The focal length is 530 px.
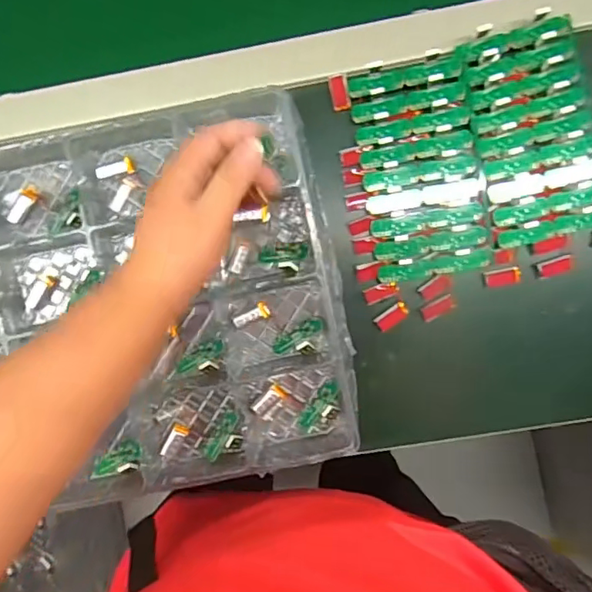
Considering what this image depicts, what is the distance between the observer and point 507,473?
1.12 meters

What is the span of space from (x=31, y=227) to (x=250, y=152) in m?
0.27

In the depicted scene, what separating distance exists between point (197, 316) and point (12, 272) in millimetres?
168

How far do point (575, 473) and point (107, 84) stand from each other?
1020 millimetres

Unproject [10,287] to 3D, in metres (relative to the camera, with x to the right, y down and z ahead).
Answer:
(-0.254, -0.007, 0.467)

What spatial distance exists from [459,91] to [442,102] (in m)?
0.03

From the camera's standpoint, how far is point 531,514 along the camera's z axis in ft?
3.86

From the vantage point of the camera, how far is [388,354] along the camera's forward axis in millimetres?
496

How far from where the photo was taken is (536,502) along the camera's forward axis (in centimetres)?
119.5

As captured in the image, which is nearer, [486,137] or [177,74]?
[486,137]

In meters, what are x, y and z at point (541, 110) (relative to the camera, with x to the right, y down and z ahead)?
(0.212, -0.160, 0.454)

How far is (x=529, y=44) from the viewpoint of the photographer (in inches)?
17.78

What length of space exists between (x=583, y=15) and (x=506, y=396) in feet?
1.14

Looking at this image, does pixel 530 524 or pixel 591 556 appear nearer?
pixel 591 556

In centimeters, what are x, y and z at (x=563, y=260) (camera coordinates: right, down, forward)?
(24.1, -3.2, 47.3)

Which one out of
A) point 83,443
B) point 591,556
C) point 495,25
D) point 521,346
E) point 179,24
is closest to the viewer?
point 83,443

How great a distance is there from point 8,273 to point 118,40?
27.9cm

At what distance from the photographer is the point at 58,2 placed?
0.50 m

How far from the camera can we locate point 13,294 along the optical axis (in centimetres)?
45.7

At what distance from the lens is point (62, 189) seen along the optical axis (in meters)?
0.46

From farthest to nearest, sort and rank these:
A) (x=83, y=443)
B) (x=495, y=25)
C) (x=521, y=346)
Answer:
(x=521, y=346), (x=495, y=25), (x=83, y=443)

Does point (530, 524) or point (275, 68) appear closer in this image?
point (275, 68)

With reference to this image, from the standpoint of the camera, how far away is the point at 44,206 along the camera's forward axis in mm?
464
